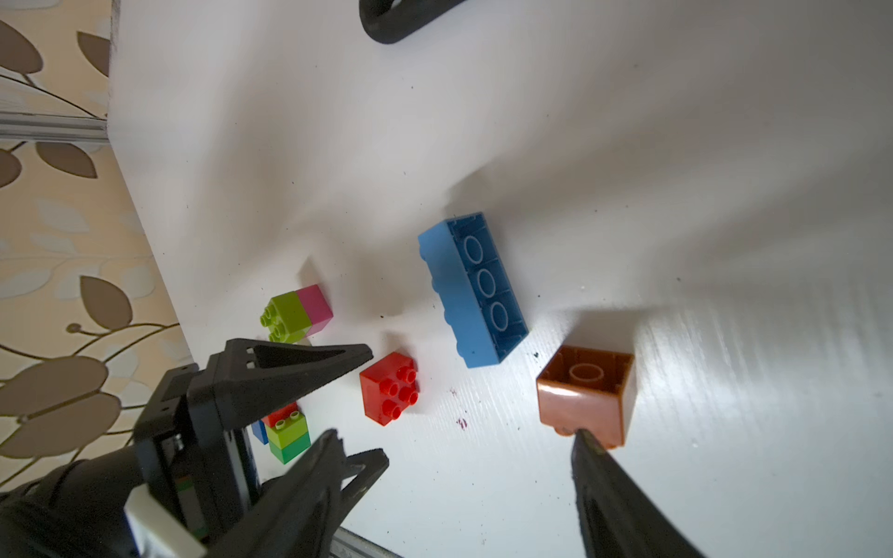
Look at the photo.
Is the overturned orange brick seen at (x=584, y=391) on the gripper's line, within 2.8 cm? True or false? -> False
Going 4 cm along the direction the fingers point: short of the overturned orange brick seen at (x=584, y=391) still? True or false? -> False
